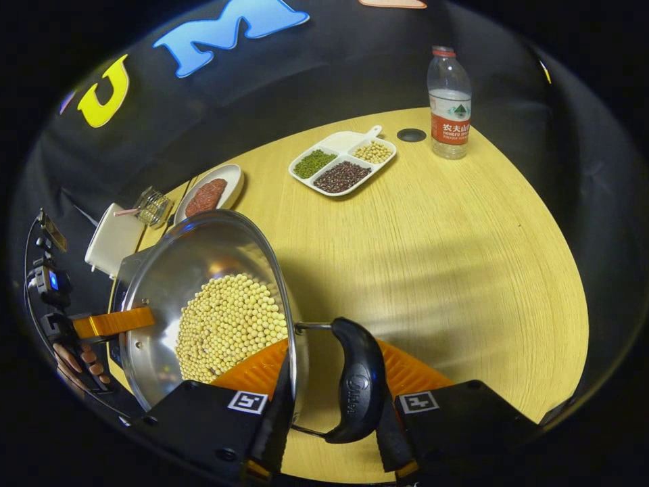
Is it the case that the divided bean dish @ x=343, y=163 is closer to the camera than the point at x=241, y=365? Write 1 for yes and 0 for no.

0

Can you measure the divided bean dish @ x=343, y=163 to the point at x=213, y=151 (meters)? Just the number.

0.451

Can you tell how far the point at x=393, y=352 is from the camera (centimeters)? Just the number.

10.7

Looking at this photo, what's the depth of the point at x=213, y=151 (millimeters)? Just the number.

544

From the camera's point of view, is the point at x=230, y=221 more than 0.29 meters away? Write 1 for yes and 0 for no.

0

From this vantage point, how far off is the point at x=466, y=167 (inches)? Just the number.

10.3

